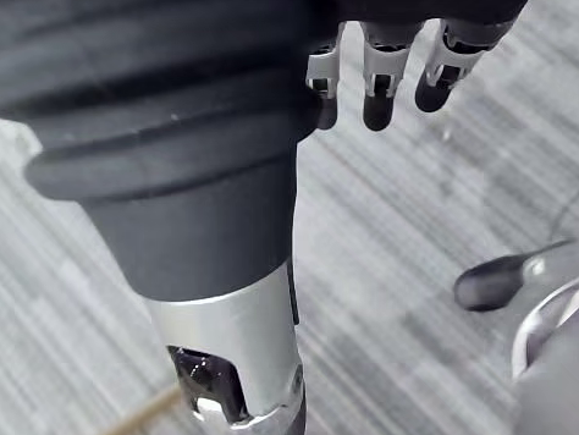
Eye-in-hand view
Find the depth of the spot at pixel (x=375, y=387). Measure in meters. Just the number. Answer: 0.616
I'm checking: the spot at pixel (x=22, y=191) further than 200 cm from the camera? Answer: nope
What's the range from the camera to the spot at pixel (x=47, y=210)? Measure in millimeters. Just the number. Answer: 912
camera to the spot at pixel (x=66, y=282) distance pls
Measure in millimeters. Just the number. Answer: 883
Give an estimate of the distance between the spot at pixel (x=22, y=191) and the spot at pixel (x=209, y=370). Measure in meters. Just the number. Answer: 1.087
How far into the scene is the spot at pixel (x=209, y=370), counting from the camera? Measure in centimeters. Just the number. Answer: 6.6
